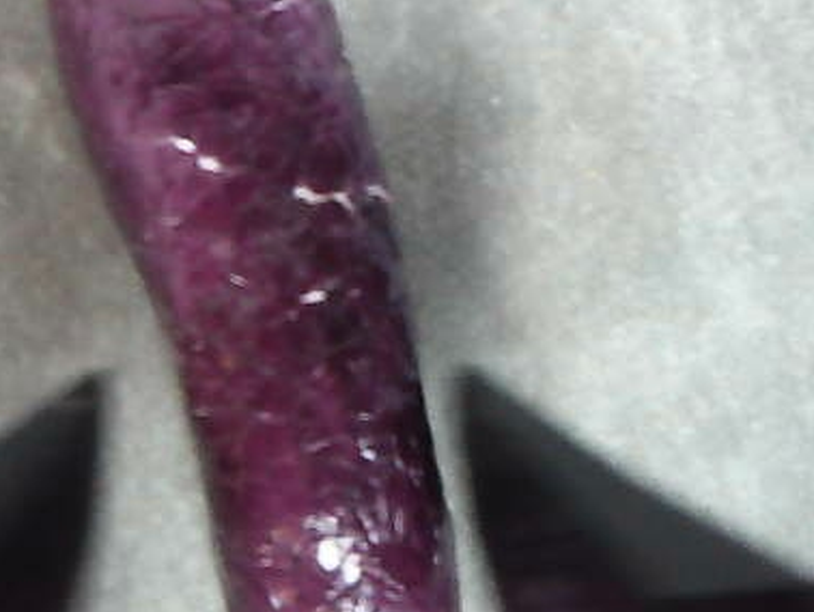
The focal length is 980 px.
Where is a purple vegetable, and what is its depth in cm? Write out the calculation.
Pixel: (268, 311)
Edge pixels: (166, 324), (396, 254)
Apparent span = √((396 − 166)² + (324 − 254)²) = 240 px
Physical span ≈ 3.1 cm
Depth = focal length × physical span / apparent span = 980 × 3.1 / 240 = 12.7 cm
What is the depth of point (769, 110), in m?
0.17
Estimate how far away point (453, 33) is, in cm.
16.5
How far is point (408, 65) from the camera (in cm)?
16.3
